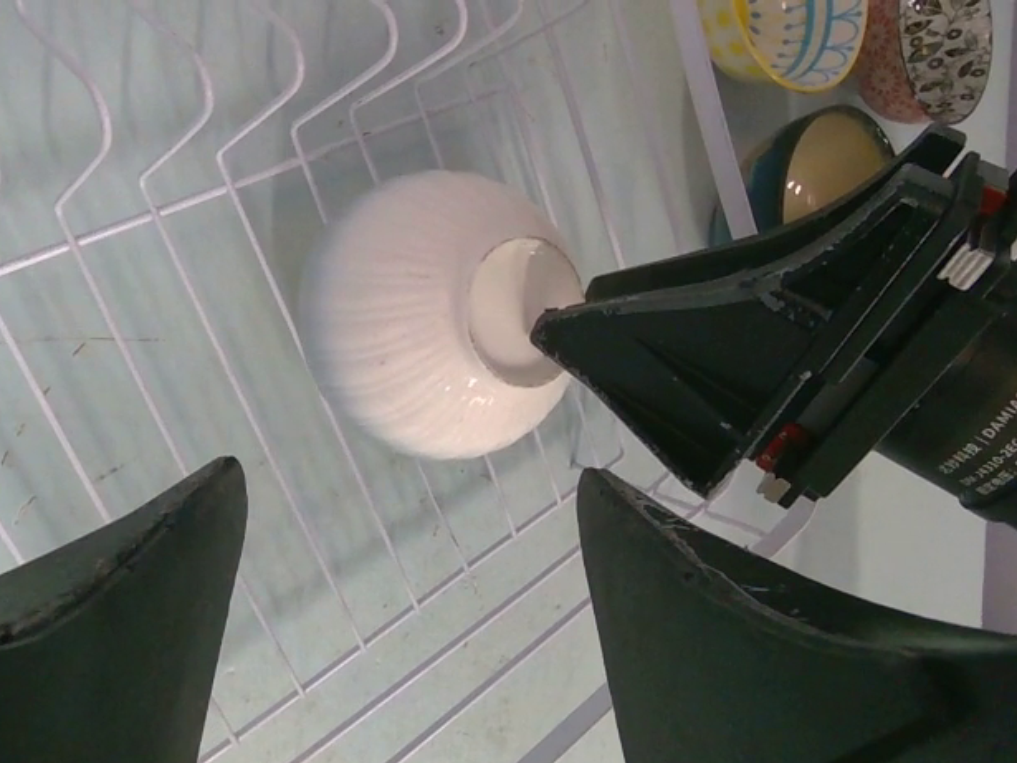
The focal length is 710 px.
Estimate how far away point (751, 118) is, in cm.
43.9
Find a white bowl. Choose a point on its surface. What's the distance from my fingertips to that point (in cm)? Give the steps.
Where the fingertips would meet: at (408, 484), depth ≈ 14.9 cm
White bowl: at (439, 272), depth ≈ 24.2 cm
Forward = object depth - fingertip depth = 24.2 - 14.9 = 9.3 cm
Right of the fingertips ≈ 1.0 cm
Down from the fingertips ≈ -6.1 cm
Straight-line distance = sqrt(forward^2 + right^2 + down^2) = sqrt(9.3^2 + 1.0^2 + (-6.1)^2) = 11.2 cm
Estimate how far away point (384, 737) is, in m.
0.335
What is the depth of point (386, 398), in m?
0.248
